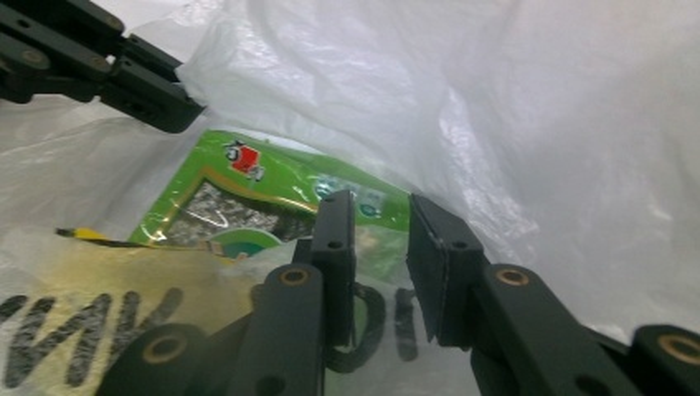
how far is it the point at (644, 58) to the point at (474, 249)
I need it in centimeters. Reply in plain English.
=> Close to 18.0 centimeters.
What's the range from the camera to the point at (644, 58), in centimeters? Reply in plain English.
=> The camera is 17.9 centimeters from the point at (644, 58).
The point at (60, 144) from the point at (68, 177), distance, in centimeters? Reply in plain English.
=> The distance is about 2.4 centimeters.
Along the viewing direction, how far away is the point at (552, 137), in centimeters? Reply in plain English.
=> Approximately 16.9 centimeters.
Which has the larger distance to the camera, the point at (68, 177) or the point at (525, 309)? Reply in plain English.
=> The point at (68, 177) is the more distant one.
